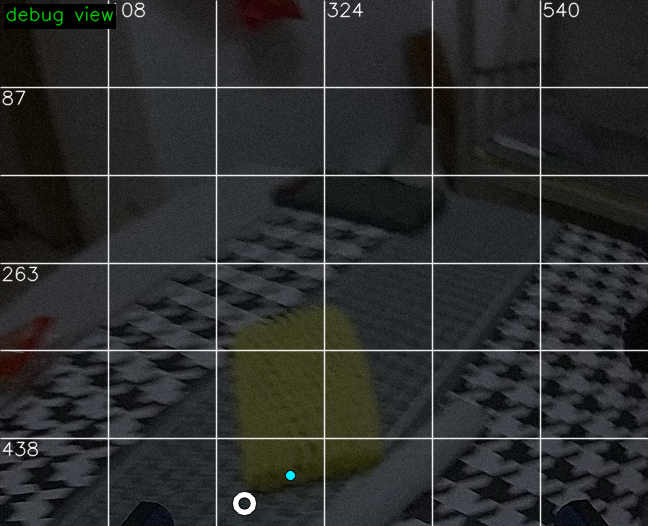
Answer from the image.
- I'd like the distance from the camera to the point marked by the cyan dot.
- 18.5cm
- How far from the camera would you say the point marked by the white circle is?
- 18.3cm
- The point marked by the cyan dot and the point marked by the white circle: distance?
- 2.6cm
